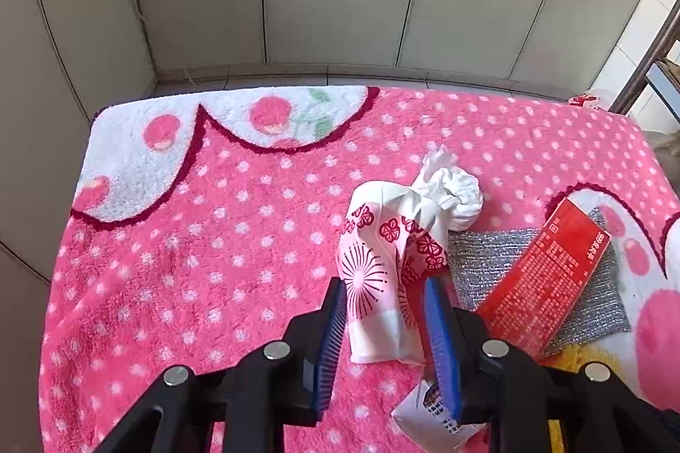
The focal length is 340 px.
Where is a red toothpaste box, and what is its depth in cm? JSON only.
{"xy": [533, 300], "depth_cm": 15.1}
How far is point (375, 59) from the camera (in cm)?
97.1
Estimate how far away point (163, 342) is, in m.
0.135
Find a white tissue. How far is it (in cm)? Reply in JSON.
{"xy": [440, 181], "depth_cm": 19.0}
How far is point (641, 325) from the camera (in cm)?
18.3
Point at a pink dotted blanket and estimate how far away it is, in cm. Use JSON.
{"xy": [204, 228], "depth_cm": 17.4}
